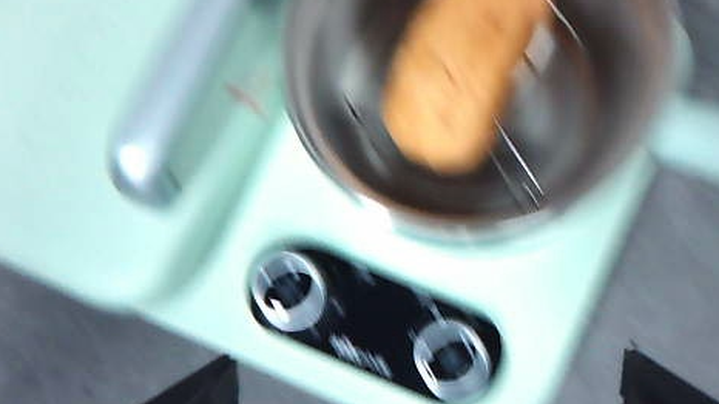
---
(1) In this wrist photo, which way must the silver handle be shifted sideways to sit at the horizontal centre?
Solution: right
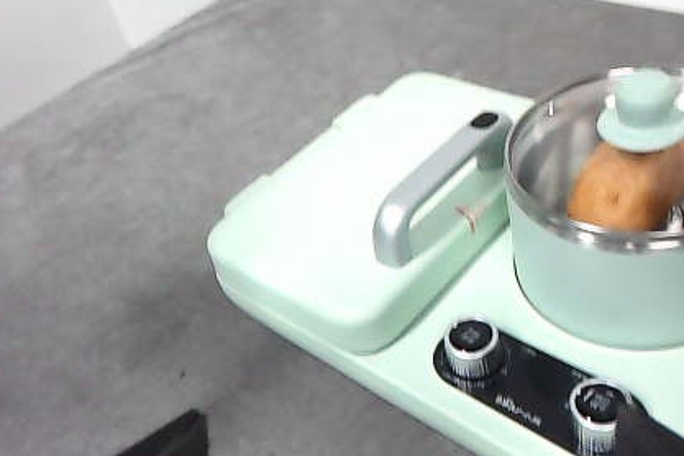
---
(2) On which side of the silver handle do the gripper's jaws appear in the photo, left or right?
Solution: left
